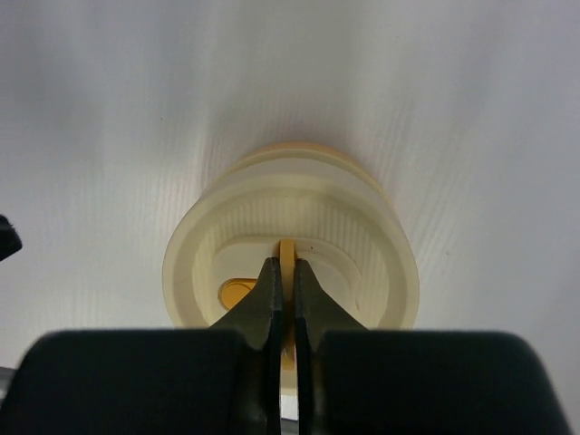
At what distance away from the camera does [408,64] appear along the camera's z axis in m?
0.191

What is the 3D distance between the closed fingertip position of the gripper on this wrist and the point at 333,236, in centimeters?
2.3

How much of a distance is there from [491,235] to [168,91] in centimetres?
21.5

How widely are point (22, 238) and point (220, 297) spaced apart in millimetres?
168

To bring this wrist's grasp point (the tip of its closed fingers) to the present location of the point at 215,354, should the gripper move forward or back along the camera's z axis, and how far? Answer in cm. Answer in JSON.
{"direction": "back", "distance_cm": 11.6}

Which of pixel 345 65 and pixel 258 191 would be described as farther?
pixel 345 65

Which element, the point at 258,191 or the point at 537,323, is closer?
the point at 258,191

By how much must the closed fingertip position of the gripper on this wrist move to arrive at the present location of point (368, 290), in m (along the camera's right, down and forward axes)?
(0.035, 0.011, 0.009)

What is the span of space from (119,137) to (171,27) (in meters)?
0.070

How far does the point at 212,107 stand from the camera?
0.203 meters

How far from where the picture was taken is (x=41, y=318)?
259 mm

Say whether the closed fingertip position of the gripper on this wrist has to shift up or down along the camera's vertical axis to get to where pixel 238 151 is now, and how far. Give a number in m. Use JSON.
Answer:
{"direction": "up", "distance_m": 0.061}

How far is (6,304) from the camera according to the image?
256 millimetres

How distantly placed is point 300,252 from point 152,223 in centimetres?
12.3

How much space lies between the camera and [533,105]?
0.643 ft

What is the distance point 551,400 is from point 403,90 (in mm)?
191

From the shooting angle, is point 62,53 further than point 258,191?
Yes

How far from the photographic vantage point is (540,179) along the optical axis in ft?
0.691

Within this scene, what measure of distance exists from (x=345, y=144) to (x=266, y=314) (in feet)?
0.466

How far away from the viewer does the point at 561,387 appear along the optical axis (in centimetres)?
26.6

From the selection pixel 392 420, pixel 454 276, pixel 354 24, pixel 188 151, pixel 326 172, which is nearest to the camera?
pixel 392 420

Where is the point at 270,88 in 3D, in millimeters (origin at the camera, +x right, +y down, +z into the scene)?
(-13, -74, 198)

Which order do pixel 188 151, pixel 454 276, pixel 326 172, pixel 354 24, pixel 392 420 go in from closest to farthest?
pixel 392 420 → pixel 326 172 → pixel 354 24 → pixel 188 151 → pixel 454 276

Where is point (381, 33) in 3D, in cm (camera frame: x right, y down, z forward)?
(4.6, -9.9, 18.6)

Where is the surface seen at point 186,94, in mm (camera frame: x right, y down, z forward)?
(-61, -72, 200)

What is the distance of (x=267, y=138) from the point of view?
20.8 cm

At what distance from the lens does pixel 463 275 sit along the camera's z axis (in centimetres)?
23.5
